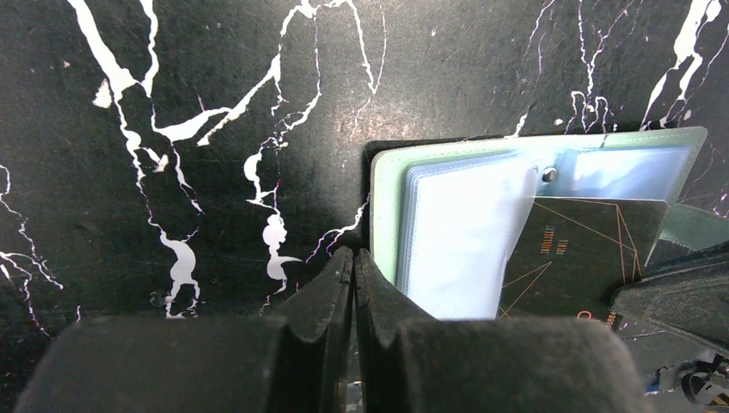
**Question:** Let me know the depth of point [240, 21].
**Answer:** Roughly 4.1 in from the viewpoint.

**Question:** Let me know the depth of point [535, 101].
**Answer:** Roughly 5.6 in from the viewpoint.

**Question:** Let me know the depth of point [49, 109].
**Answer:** Roughly 4.0 in from the viewpoint.

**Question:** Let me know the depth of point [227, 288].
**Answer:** Roughly 5.6 in from the viewpoint.

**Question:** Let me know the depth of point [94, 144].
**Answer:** Roughly 4.2 in from the viewpoint.

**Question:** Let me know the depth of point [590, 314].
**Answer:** Roughly 6.5 in from the viewpoint.

